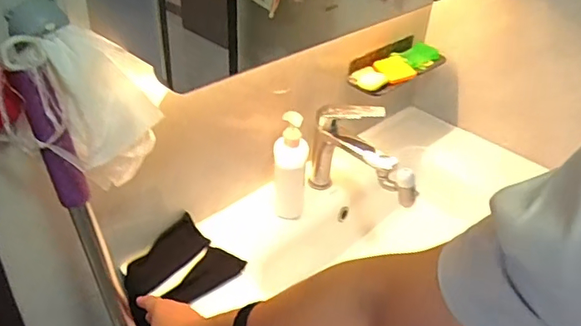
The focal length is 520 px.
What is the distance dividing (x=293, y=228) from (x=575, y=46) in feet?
2.061

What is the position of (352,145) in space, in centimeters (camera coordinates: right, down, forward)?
(11.0, -3.2, 91.3)

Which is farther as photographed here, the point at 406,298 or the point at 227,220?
the point at 227,220

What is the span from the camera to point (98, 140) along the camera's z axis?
0.571m

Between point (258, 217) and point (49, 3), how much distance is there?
54.6 cm

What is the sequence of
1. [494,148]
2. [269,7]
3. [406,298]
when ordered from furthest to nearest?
[269,7] → [494,148] → [406,298]

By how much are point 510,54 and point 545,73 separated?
0.260 ft

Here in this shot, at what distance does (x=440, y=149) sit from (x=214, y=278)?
0.597 meters

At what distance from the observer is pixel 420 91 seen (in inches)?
47.42

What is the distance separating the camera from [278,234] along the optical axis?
3.283ft

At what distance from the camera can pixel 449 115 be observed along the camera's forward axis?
4.090 ft

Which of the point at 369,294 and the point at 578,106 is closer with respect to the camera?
the point at 369,294

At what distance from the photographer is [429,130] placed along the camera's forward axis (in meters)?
1.189

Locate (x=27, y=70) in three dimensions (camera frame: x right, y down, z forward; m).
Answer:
(-0.260, -0.091, 0.509)

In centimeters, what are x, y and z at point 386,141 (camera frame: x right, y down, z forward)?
(22.1, -4.9, 118.9)

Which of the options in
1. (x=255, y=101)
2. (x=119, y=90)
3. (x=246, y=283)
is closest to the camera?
(x=119, y=90)

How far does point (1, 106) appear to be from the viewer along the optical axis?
525 mm

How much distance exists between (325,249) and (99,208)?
18.39 inches

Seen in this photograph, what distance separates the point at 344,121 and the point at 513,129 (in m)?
0.464

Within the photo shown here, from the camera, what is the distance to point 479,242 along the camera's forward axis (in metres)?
0.293

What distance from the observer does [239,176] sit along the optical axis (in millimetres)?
961

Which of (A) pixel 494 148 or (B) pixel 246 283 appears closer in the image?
(B) pixel 246 283

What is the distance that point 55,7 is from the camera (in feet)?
1.825
